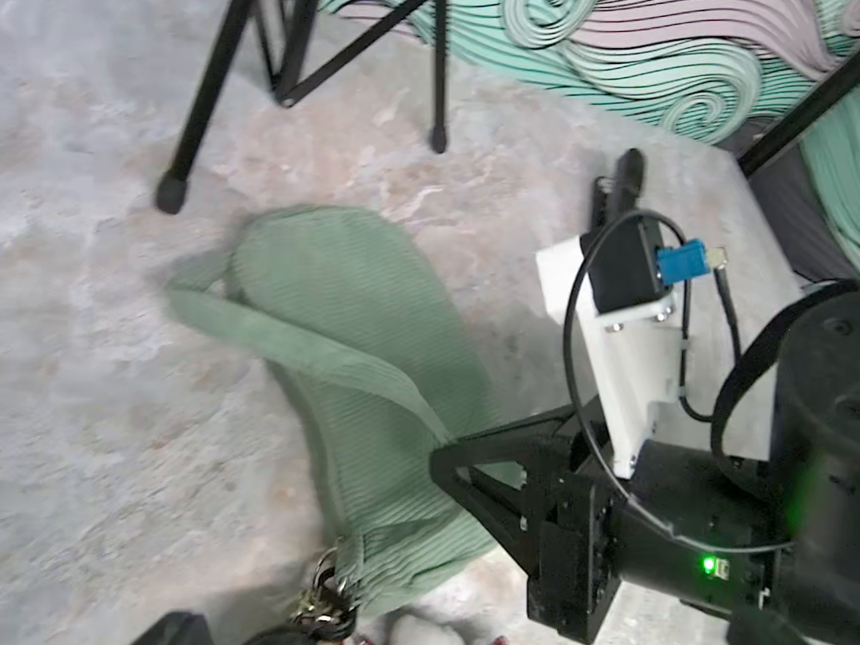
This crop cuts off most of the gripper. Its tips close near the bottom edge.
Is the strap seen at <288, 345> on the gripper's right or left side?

left

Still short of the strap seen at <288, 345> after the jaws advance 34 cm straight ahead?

No

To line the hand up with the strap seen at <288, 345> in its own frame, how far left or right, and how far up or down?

Left by 11.7 cm; down by 7.7 cm

